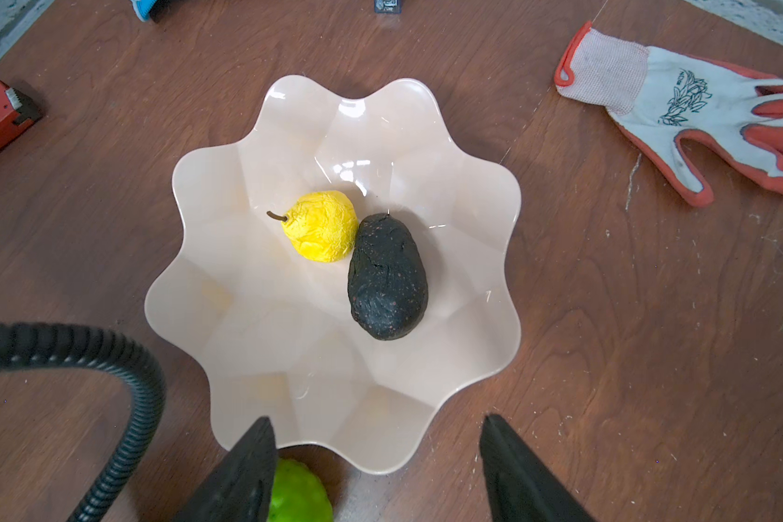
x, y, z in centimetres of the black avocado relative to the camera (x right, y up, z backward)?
(0.5, -1.4, -20.8)

